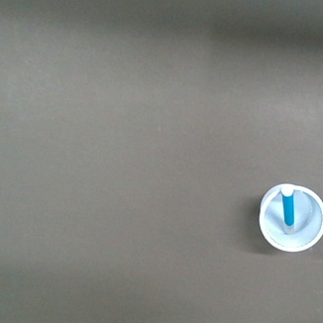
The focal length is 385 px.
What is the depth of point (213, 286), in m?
0.632
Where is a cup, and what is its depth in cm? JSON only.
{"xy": [307, 227], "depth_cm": 57.8}
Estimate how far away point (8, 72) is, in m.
0.612
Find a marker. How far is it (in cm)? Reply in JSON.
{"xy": [289, 208], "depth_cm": 56.2}
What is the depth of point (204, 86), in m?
0.600
